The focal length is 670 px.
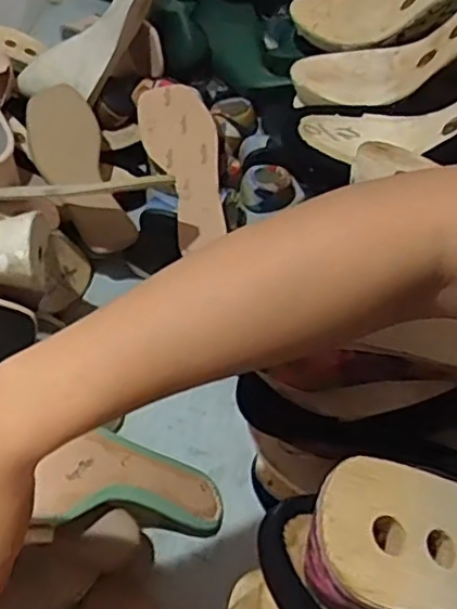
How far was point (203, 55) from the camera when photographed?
0.86 metres

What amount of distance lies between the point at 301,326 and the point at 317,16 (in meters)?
0.49

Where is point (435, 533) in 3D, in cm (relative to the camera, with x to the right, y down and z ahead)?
(8.9, 9.8, 31.0)

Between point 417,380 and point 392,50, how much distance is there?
348mm

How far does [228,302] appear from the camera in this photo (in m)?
0.28

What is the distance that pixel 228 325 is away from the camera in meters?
0.29

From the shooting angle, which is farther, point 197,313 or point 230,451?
point 230,451

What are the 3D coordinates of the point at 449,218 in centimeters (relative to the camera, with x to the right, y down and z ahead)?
(8.8, -3.5, 27.4)

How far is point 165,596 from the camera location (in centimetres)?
57.7

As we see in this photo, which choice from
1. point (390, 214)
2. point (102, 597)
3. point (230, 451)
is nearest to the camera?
point (390, 214)

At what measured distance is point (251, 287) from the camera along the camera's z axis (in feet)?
0.93

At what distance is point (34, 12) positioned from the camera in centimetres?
100.6

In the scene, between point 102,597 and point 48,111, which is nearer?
point 102,597

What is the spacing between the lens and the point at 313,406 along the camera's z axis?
0.42 m

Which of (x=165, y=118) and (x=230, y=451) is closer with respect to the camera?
(x=230, y=451)

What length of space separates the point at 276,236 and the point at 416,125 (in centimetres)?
31.1

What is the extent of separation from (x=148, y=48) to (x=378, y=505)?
27.86 inches

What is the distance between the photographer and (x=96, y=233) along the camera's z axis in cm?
73.0

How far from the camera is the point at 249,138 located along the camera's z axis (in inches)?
31.74

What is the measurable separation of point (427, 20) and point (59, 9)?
67.2 centimetres

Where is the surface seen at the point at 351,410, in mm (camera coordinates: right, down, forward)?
(72, 62, 416)

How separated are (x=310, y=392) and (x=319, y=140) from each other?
0.23 metres

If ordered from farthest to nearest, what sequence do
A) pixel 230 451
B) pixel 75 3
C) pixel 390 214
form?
pixel 75 3
pixel 230 451
pixel 390 214
